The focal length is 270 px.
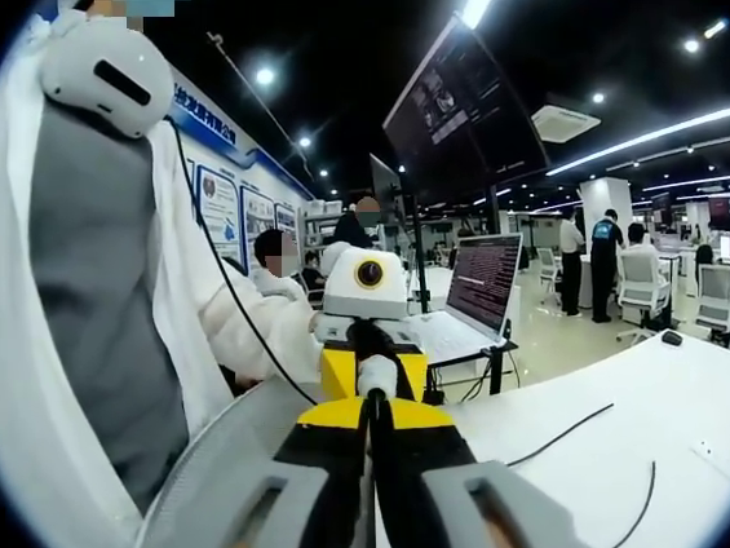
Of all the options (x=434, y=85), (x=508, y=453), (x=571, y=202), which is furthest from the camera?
(x=571, y=202)

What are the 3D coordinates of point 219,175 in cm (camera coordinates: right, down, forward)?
(-129.4, -86.9, 204.4)

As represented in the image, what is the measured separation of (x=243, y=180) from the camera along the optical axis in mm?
2510

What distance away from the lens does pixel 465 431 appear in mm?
463

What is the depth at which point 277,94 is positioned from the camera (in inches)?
91.17

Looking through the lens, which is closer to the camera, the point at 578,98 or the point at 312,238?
the point at 578,98

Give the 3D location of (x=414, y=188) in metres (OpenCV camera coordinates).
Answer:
(0.165, -0.294, 0.887)

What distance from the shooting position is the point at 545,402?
47.6cm

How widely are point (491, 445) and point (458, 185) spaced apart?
2.009 feet

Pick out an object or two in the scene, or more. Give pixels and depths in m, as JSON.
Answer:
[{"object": "gland", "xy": [376, 375], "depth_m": 0.127}]

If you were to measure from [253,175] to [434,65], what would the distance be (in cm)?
274.8

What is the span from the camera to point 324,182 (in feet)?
15.978

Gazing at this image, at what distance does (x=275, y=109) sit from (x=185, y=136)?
1348mm

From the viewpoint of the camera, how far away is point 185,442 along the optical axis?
171 millimetres

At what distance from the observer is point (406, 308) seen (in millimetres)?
253

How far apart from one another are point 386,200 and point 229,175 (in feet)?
5.603

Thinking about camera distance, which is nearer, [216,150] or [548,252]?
[216,150]

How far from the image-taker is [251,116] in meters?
2.549
